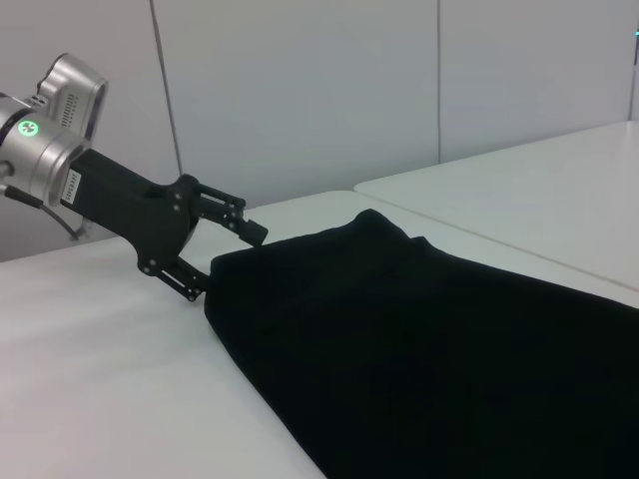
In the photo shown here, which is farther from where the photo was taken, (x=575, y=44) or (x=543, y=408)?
(x=575, y=44)

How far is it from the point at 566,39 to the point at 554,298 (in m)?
0.67

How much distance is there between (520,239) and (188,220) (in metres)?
0.32

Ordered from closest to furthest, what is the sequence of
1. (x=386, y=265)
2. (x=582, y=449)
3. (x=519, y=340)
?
(x=582, y=449)
(x=519, y=340)
(x=386, y=265)

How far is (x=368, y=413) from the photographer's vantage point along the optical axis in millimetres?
347

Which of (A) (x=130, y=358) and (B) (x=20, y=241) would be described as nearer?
(A) (x=130, y=358)

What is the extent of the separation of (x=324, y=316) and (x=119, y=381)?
0.15 meters

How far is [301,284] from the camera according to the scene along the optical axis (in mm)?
518

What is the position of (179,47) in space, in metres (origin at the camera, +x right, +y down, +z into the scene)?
(-0.179, -0.238, 0.748)

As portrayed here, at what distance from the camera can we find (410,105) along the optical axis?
35.38 inches

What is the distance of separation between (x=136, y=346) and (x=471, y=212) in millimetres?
401

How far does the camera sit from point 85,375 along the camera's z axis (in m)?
0.42

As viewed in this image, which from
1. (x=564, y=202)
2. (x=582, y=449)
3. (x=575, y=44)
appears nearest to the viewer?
(x=582, y=449)

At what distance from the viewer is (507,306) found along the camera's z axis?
457mm

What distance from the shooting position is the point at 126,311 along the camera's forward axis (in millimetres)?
511

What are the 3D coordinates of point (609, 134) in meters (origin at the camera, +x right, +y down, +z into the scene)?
(0.469, -0.177, 1.008)

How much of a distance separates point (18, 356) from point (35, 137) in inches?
6.38

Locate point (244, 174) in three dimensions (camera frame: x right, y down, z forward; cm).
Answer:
(-11.1, -9.2, 82.6)

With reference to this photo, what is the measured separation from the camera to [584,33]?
988 millimetres

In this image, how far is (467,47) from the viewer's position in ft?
2.98

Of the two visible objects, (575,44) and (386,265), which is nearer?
(386,265)

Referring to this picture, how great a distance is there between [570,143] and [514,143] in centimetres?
8.4

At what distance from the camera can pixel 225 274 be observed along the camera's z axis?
0.54 metres
